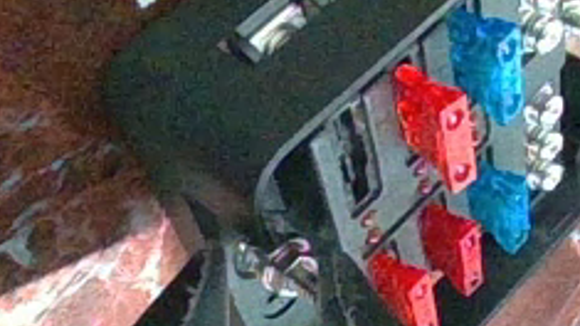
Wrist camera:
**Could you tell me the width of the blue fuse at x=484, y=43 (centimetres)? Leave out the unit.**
1.0

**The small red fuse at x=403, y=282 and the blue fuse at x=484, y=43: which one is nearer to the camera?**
blue fuse

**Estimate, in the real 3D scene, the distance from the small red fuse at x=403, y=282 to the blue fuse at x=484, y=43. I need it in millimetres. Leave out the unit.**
45

